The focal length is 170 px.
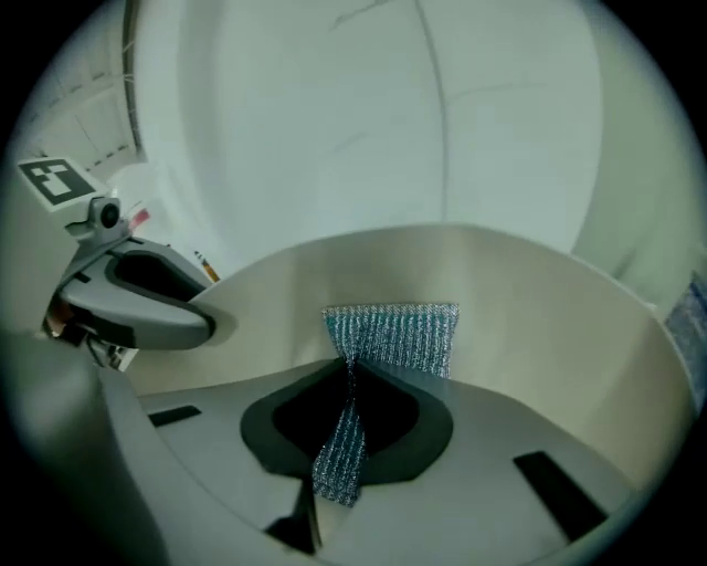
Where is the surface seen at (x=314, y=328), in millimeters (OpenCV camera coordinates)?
(-33, 40, 134)

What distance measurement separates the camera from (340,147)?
10.7 centimetres

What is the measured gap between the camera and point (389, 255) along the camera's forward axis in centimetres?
11.7

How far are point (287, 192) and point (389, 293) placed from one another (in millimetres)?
157

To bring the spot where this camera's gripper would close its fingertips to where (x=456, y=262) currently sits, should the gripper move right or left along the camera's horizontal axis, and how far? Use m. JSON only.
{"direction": "right", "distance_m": 0.078}

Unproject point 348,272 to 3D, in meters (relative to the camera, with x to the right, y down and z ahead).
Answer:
(-0.004, -0.006, 0.125)

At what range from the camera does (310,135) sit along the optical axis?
0.111 m

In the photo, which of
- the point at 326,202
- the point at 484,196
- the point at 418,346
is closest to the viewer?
the point at 484,196

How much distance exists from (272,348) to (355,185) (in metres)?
0.151

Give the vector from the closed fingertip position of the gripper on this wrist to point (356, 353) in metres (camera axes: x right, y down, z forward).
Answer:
(0.008, -0.002, 0.004)

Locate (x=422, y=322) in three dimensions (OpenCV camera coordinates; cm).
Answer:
(4.6, 2.8, 10.6)

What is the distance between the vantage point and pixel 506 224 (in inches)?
3.00

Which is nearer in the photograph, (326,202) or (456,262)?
(456,262)

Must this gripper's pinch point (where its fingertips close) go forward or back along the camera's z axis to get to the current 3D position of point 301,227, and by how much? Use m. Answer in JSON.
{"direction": "forward", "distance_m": 0.086}

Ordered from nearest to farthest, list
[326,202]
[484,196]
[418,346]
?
[484,196] < [418,346] < [326,202]

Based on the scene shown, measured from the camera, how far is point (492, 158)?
0.061 metres

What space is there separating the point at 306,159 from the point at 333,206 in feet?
0.165

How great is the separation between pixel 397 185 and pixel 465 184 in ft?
0.146

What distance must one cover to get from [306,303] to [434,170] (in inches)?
5.14

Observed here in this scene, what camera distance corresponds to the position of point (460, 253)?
0.340ft

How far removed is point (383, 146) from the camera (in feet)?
0.301

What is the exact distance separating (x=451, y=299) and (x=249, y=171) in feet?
0.894

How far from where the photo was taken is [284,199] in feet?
0.587

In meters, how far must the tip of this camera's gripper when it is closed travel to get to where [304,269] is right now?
0.073

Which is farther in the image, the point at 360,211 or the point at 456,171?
the point at 360,211

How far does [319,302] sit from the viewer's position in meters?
0.131
